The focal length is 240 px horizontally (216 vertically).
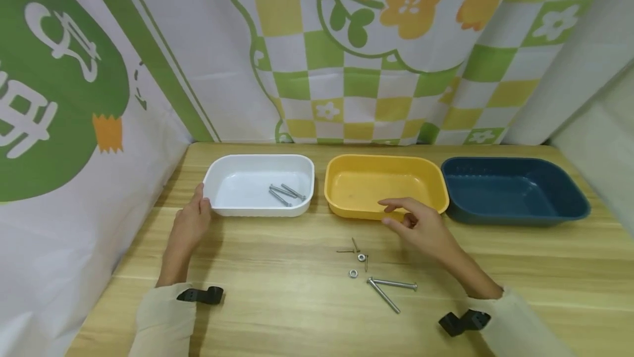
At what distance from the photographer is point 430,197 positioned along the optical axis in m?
0.525

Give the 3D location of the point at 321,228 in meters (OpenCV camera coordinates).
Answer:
(0.017, 0.118, 0.510)

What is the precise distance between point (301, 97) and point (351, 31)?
0.168 m

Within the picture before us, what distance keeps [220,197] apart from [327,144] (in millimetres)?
325

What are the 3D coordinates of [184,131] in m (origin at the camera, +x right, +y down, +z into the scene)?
(-0.375, -0.152, 0.695)

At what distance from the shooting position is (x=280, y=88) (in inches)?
20.42

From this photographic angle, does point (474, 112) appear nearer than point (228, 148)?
Yes

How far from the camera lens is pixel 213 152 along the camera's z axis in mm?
691

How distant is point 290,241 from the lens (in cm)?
49.4

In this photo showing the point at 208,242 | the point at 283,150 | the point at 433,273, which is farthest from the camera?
the point at 283,150

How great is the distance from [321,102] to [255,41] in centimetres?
18.0

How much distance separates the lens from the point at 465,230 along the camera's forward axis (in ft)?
1.596

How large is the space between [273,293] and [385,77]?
0.494 m

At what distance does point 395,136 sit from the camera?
60.9cm

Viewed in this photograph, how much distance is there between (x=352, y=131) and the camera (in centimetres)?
60.2

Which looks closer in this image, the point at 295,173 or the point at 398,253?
the point at 398,253

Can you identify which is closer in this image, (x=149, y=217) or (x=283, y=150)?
(x=149, y=217)

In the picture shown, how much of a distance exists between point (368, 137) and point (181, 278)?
20.46 inches

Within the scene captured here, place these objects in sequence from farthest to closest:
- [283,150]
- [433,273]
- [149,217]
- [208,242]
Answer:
[283,150] > [149,217] > [208,242] > [433,273]

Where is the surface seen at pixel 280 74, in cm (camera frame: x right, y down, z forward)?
(-6.7, -23.4, 48.4)

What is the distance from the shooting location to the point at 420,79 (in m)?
0.463

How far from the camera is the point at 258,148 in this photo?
0.694 metres

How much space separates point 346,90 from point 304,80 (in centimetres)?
9.1
